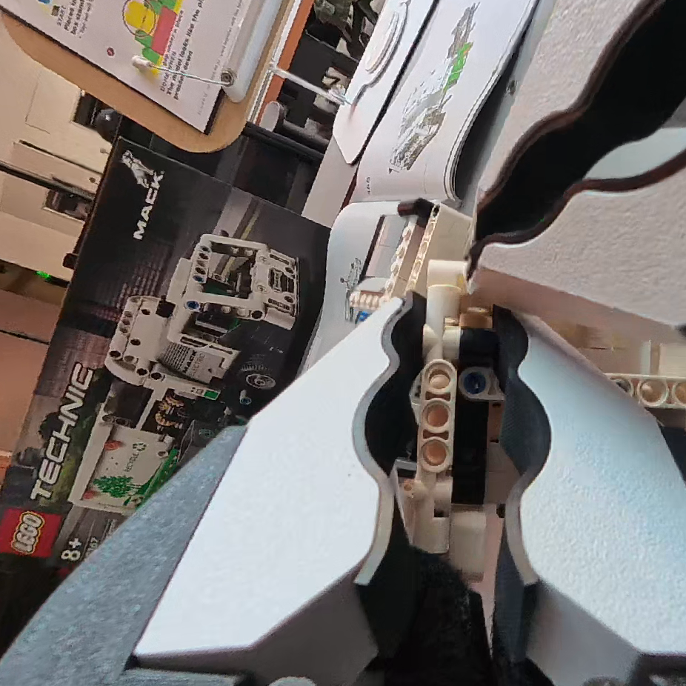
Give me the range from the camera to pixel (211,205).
Approx. 52.5 cm.
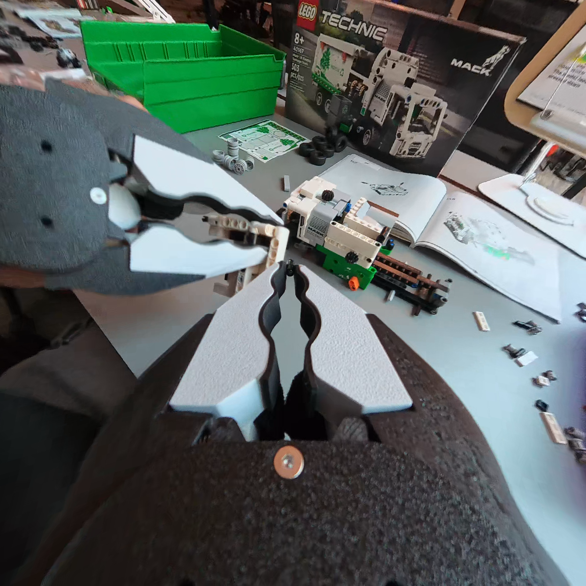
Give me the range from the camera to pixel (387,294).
Approx. 28.6 cm.
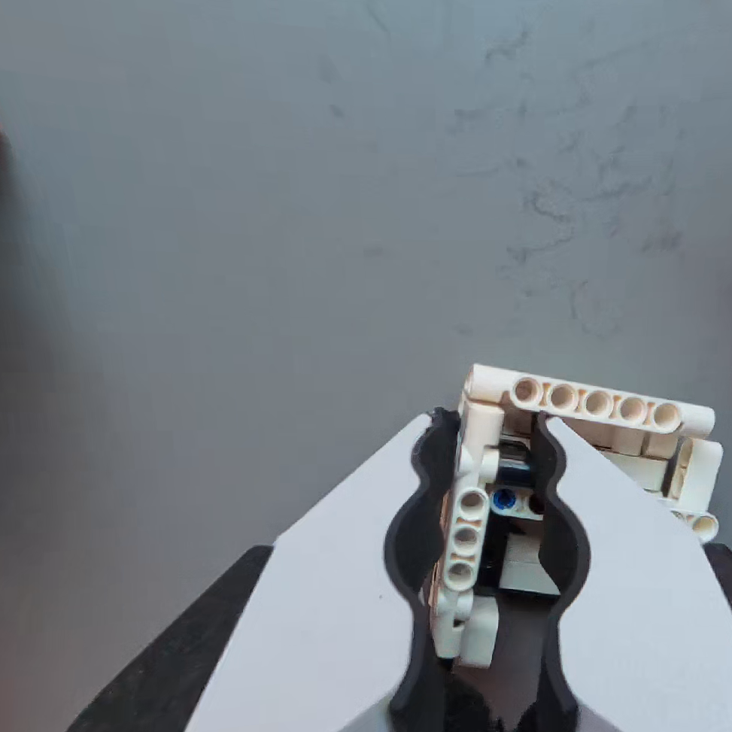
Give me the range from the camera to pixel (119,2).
Approx. 15.0 cm.
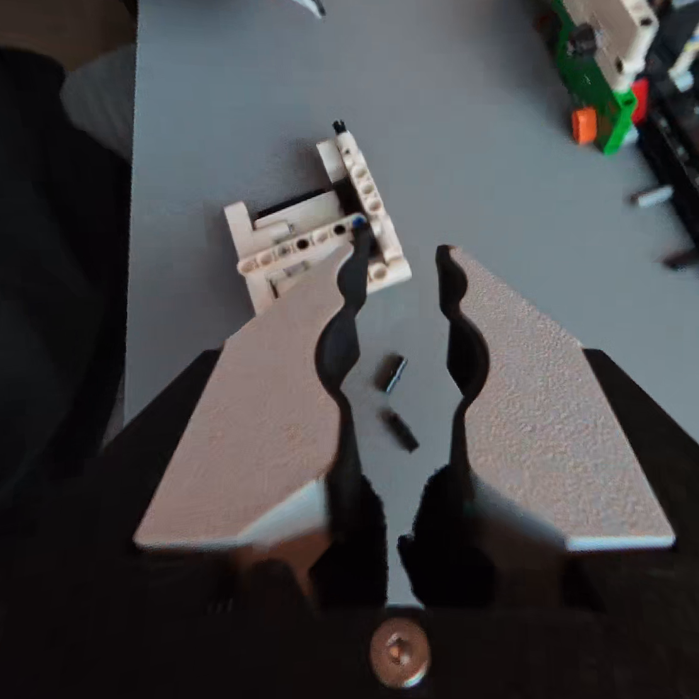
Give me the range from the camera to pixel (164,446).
Approx. 8.1 cm.
